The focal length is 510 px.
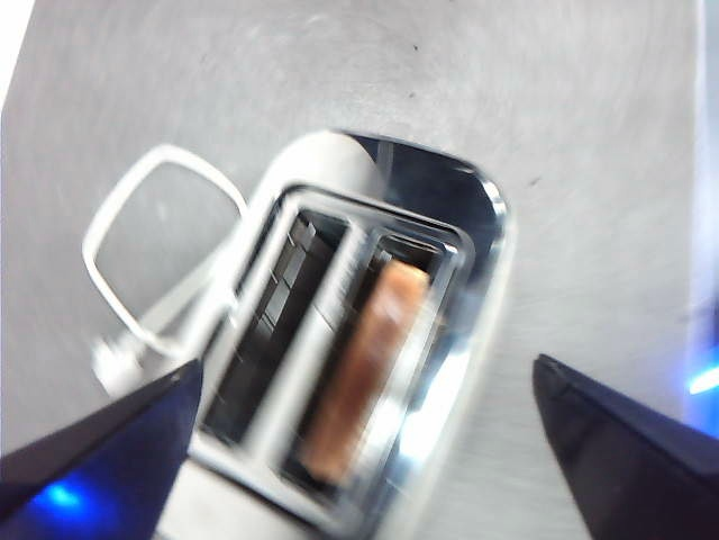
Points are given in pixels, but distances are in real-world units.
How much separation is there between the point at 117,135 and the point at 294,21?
240mm

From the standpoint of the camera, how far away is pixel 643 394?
0.389m

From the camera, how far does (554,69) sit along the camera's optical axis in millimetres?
466

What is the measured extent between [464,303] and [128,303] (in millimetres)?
401

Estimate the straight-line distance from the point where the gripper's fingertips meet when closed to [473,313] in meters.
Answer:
0.142

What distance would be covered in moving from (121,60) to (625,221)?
582mm

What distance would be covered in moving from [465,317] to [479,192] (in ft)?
0.216

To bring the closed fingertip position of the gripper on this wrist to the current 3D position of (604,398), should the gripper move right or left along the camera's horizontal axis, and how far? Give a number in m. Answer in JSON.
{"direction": "right", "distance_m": 0.039}

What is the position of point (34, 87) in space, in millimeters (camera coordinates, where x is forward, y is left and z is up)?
(646, 422, 232)

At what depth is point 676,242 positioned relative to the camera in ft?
1.335

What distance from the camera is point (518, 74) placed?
1.554ft

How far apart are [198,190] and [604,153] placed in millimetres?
394

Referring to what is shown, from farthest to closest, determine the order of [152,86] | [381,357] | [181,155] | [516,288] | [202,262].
[152,86]
[181,155]
[202,262]
[516,288]
[381,357]

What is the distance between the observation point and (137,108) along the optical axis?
59.0 centimetres

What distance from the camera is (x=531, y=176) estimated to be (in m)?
0.449

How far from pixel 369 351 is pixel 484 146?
0.297 m

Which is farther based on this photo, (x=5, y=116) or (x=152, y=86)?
(x=5, y=116)

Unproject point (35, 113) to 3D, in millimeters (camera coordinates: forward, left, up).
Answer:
(635, 412, 196)

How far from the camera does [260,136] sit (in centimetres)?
53.5

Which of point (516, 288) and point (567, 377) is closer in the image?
point (567, 377)

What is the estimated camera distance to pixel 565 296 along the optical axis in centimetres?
41.9

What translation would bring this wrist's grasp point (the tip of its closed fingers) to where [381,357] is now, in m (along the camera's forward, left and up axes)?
(0.110, -0.005, -0.010)

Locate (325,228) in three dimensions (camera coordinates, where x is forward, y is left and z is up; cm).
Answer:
(31.3, 2.6, 2.6)

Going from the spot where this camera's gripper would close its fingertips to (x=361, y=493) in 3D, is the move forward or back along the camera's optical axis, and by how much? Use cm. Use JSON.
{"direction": "forward", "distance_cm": 8.0}

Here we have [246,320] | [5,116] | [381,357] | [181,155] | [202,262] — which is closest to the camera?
[381,357]

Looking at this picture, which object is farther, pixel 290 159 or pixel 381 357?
pixel 290 159

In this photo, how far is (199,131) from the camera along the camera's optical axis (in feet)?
1.830
